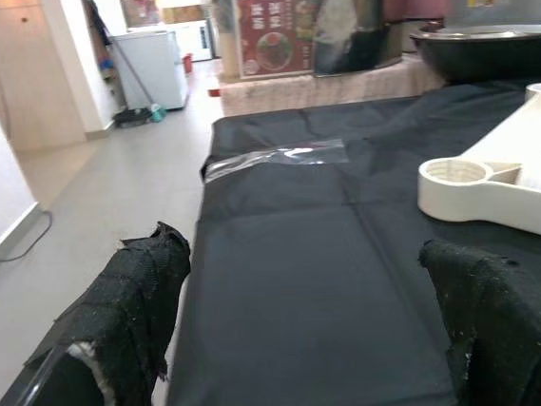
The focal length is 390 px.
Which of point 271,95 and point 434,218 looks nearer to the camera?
point 434,218

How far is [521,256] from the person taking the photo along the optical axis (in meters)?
0.260

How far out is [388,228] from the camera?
30.8cm

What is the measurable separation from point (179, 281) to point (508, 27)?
2.428 ft

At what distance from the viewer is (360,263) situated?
0.273 meters

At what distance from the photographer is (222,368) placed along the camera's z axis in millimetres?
208

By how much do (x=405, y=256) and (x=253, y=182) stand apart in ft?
0.607

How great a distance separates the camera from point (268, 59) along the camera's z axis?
904mm

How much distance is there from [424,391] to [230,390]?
9.4 cm

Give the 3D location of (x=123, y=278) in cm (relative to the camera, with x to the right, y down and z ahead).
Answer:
(-2.8, 1.4, 7.5)

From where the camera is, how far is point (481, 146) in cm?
35.8

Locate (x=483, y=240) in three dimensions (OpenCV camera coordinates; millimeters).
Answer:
(158, 27, 282)

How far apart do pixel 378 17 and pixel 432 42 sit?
10.64 inches

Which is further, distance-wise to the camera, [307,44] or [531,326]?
[307,44]

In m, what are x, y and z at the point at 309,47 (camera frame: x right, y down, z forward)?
(0.091, -0.361, 0.893)

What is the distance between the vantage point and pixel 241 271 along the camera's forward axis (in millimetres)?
279

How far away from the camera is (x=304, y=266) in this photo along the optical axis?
276 mm

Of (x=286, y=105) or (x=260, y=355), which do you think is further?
(x=286, y=105)

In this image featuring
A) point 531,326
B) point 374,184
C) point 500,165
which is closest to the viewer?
point 531,326

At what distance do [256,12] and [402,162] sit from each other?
615mm

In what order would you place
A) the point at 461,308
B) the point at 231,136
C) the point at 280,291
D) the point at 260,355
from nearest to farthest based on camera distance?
the point at 461,308, the point at 260,355, the point at 280,291, the point at 231,136

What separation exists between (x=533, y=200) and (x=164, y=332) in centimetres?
27.5

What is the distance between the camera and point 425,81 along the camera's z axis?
2.682ft
